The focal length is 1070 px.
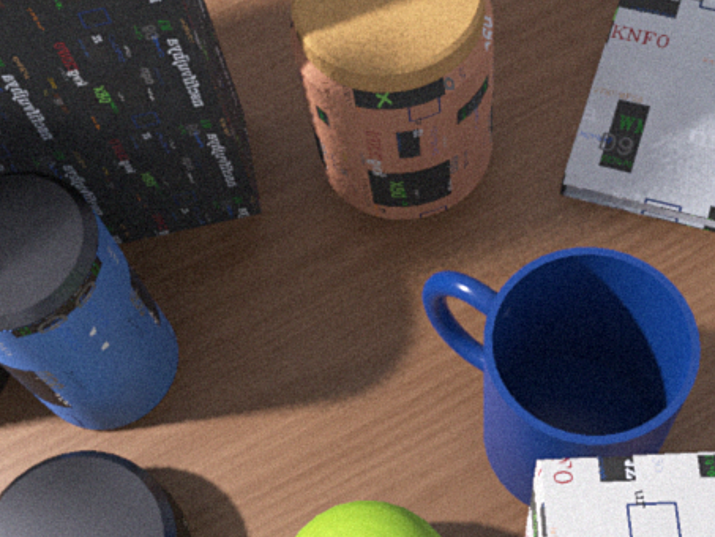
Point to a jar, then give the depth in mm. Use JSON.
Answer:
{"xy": [396, 67], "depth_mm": 416}

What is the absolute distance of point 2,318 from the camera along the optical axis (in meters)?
0.379

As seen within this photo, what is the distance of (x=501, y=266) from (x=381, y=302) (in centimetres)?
5.9

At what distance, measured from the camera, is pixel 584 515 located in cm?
25.2

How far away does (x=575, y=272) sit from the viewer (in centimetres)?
39.8

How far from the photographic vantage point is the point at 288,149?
0.544m

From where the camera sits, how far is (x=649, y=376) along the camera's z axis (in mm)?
436

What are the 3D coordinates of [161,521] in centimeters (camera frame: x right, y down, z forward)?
(-7.9, 10.2, 42.8)

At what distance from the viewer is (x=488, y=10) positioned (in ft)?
1.465

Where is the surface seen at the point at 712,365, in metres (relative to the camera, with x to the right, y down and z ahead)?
(0.158, 0.043, 0.468)

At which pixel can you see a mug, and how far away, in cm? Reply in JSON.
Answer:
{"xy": [572, 357], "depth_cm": 47.3}

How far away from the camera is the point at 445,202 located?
0.506m

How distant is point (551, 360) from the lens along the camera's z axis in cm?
47.3
